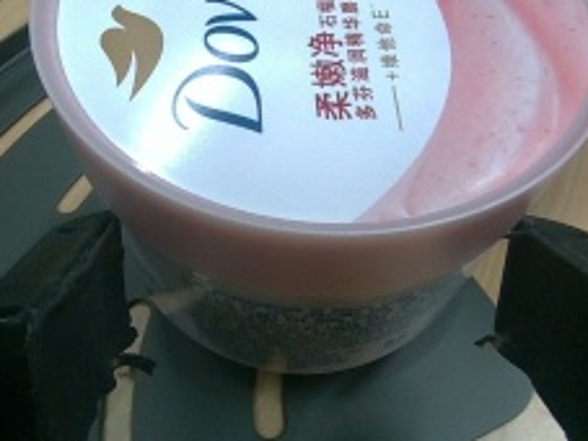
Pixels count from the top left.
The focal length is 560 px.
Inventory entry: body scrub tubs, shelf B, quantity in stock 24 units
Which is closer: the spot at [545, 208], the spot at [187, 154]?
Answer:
the spot at [187, 154]
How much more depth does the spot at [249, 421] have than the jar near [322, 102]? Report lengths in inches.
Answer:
~2.8 inches
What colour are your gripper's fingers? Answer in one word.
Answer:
Black
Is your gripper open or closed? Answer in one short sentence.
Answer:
My gripper is open, with its two fingers spread apart.
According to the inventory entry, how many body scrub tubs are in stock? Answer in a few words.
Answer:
24 units
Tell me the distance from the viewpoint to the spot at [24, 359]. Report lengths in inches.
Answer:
~2.4 inches
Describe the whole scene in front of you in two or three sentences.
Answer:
A round plastic tub of Dove product with a pink and white lid sits between my two dark gripper fingers. It stands on a dark grey mat with rounded slots, and a light wood-coloured surface shows through and around the mat.
